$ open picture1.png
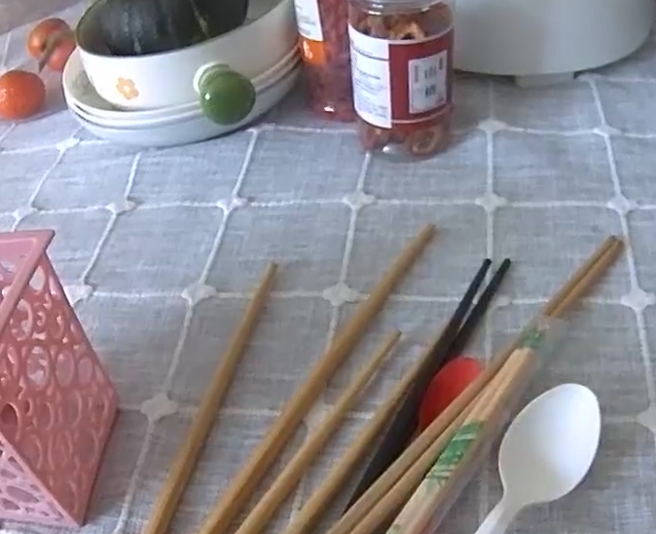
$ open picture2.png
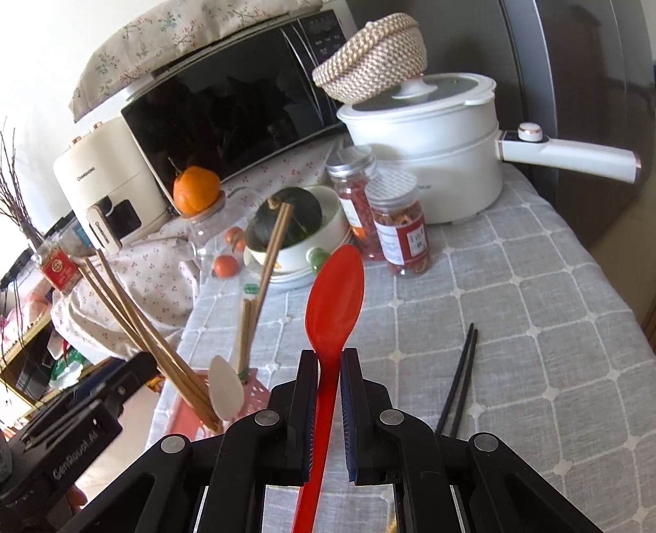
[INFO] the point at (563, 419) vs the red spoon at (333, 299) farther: point at (563, 419)
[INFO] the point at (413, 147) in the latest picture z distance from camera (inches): 13.0
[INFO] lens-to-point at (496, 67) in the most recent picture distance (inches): 15.1
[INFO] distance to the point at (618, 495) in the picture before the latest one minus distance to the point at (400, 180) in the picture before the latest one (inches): -6.2
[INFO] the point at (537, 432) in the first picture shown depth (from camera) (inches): 10.4
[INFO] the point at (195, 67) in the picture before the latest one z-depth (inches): 16.4
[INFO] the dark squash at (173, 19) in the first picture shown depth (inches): 16.6
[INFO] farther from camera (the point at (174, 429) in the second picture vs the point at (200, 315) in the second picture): point at (200, 315) in the second picture
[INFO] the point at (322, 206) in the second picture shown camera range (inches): 16.7
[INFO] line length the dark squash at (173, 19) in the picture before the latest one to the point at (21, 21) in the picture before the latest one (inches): 6.8
